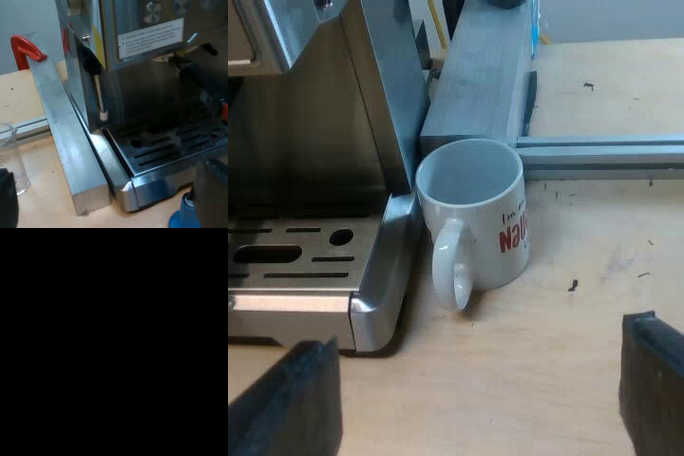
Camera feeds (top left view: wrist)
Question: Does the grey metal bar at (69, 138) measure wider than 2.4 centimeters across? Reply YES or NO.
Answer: YES.

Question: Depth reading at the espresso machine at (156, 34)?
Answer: 29.8 centimeters.

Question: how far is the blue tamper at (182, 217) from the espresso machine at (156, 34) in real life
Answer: 22.3 centimeters.

